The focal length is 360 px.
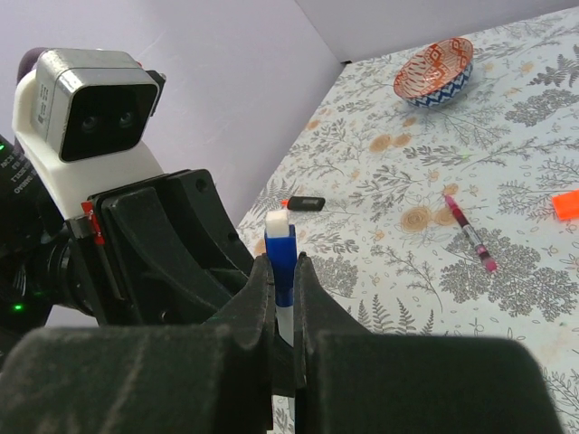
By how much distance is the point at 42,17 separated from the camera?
52.3 centimetres

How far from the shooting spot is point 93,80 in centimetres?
13.6

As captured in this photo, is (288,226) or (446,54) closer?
(288,226)

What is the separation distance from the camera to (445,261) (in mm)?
393

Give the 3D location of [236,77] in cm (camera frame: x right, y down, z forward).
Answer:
(-10.8, -29.1, 71.6)

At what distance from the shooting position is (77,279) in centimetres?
19.3

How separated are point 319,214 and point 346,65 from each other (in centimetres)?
47.2

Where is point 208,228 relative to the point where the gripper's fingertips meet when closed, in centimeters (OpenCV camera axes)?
(-3.9, -1.5, 2.7)

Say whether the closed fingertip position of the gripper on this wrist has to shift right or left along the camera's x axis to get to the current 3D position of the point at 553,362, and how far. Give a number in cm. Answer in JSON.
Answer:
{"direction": "right", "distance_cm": 21.4}

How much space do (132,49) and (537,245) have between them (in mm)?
653

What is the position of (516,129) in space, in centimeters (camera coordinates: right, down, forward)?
(27.7, -11.1, 43.0)

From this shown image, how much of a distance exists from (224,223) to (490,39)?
582mm

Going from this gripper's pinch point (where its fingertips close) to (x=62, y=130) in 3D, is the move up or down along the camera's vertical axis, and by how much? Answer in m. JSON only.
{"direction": "up", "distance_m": 0.055}

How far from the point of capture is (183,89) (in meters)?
0.660

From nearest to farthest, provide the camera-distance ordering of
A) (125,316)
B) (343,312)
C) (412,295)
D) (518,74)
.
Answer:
(343,312) < (125,316) < (412,295) < (518,74)

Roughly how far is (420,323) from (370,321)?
0.059 metres

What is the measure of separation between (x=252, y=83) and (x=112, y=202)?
656 mm

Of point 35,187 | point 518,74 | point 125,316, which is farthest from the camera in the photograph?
point 518,74

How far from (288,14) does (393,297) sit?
2.137 ft

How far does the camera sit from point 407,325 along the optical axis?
1.248 feet

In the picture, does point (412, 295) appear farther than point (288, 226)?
Yes

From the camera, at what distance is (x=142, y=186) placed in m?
0.166

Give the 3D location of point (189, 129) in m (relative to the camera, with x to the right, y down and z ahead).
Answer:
(-0.192, -0.175, 0.679)

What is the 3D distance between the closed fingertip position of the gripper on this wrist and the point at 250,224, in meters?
0.562

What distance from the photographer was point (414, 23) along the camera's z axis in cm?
65.0

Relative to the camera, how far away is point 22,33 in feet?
1.683

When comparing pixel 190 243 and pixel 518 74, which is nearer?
pixel 190 243
